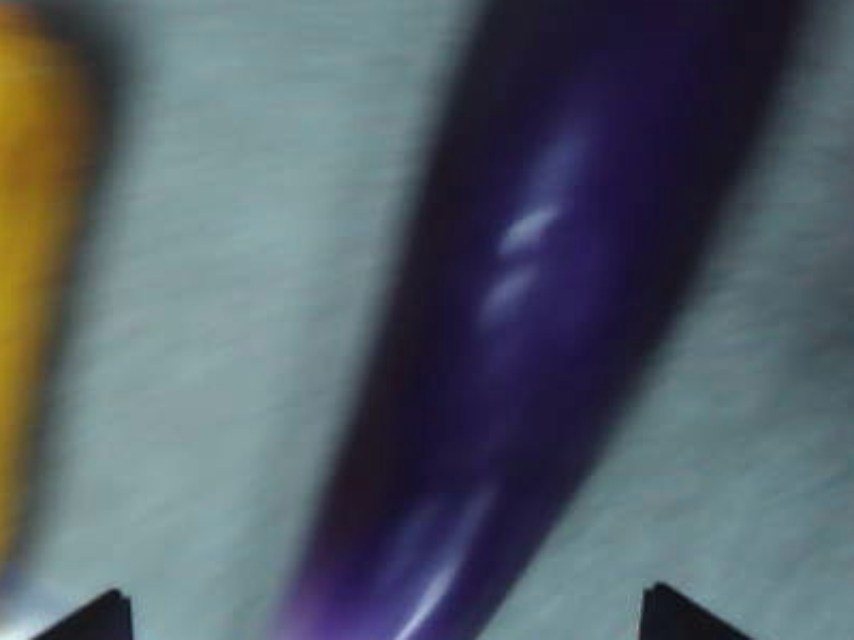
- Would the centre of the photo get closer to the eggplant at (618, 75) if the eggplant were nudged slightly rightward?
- No.
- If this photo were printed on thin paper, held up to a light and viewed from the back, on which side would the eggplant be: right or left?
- Left.
